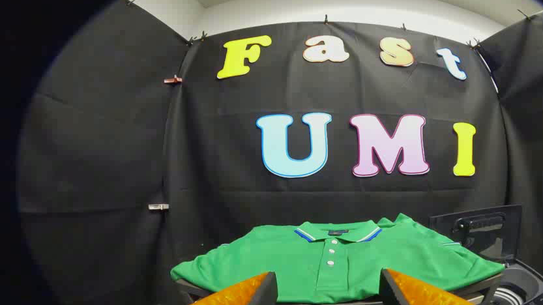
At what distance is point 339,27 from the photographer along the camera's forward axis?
0.977m

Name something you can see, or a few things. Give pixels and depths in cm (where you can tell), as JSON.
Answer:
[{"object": "washing machine", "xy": [522, 293]}, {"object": "green polo shirt", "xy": [336, 261], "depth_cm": 22.9}]

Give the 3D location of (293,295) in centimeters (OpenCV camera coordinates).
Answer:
(1.1, 15.9, 16.5)

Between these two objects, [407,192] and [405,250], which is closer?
[405,250]

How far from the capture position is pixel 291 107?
37.55 inches

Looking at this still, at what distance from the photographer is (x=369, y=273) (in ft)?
0.586

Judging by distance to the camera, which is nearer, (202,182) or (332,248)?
(332,248)

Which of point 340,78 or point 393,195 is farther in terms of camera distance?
point 340,78

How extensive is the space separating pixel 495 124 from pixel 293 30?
4.208 ft

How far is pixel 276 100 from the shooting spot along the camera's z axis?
97.6cm

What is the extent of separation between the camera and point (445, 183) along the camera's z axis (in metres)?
0.731

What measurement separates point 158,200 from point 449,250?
3.660ft

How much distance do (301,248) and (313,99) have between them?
2.623ft

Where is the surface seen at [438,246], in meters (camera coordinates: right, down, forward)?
(0.223, 0.143, 0.198)

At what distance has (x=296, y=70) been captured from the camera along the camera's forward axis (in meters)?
0.979

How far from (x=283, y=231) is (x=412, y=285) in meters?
0.344

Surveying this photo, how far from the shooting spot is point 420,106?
2.666 feet

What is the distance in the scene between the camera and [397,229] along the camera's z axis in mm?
310
